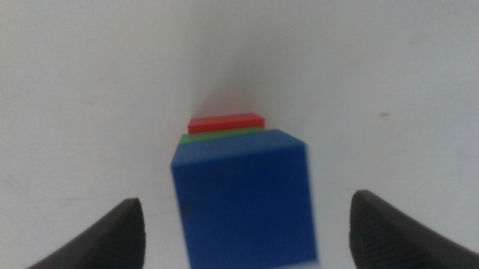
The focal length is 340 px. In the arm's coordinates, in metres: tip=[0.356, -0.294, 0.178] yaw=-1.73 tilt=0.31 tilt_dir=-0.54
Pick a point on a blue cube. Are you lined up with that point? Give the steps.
Blue cube: at (243, 197)
Spot straight below the gripper: (240, 187)
Error right in the picture ~ 0.002 m
Error up in the picture ~ -0.005 m
Picture right, in the arm's axes = (cos(yaw), sin(yaw)) = (cos(-1.73), sin(-1.73)) = (-0.159, -0.987)
Picture up, in the arm's axes = (-sin(yaw), cos(yaw)) = (0.987, -0.159)
Move = error right * picture right + error up * picture up = 0.002 * (-0.159, -0.987) + (-0.005) * (0.987, -0.159) = (-0.005, -0.001) m
New position = tip + move = (0.356, -0.294) + (-0.005, -0.001) = (0.351, -0.295) m
Length of the move = sqrt((-0.005)**2 + (-0.001)**2) = 0.005 m
Lined up (within 0.02 m)? 0.005 < 0.02, so yes
